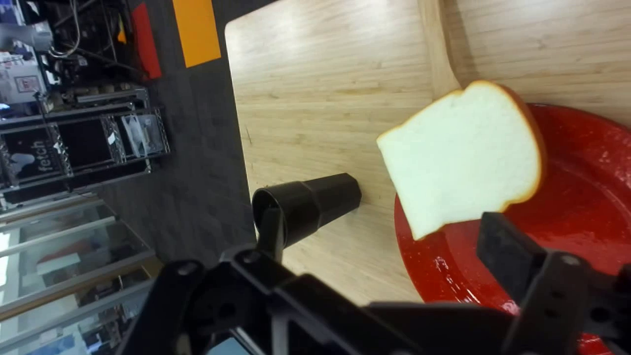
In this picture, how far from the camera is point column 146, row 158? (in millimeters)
3650

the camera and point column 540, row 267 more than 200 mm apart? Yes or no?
No

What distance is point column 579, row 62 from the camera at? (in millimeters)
247

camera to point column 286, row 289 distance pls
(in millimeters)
93

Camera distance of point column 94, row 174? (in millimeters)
3445

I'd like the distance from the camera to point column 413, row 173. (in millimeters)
334

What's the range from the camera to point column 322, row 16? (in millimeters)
430

